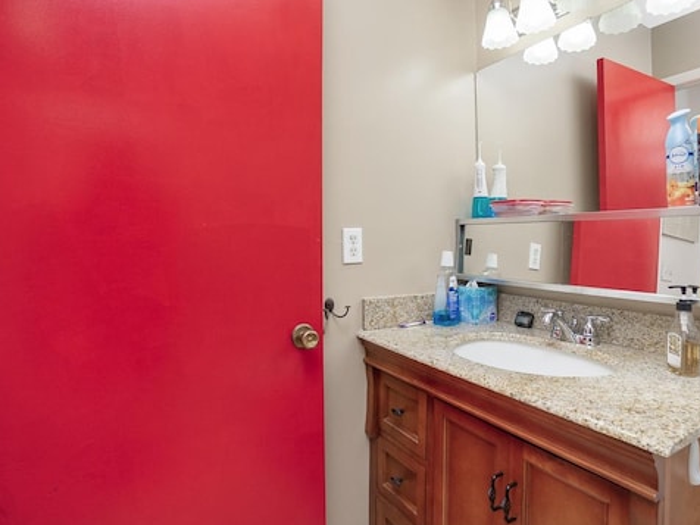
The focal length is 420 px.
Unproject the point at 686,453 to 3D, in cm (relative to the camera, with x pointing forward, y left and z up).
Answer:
(71, -60, -34)

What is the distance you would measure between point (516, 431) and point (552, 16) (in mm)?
1311

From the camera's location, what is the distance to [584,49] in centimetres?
129

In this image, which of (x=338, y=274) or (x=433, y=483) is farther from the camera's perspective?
(x=338, y=274)

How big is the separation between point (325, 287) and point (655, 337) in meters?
1.00

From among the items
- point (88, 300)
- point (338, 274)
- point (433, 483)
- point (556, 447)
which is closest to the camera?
point (556, 447)

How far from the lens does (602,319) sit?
1231mm

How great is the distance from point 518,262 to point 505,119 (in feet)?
1.90

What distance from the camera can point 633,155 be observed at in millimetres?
1180

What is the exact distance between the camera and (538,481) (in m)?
0.89

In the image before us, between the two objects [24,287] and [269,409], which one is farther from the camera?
[269,409]

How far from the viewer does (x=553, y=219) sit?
1347mm

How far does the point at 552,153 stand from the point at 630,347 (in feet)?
2.29

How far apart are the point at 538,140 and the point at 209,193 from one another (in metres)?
1.15

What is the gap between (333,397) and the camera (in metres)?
1.45

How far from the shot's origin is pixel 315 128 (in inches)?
48.9

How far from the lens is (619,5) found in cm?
118

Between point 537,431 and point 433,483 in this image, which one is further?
point 433,483

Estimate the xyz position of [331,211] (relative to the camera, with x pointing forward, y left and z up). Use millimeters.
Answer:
(1420, 57, 177)

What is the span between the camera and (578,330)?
128 cm

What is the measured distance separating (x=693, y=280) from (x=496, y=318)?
705mm

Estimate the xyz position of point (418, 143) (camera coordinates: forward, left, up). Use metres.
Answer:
(1.57, -0.27, 0.46)

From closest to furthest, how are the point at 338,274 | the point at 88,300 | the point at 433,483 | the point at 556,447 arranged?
the point at 556,447 → the point at 88,300 → the point at 433,483 → the point at 338,274
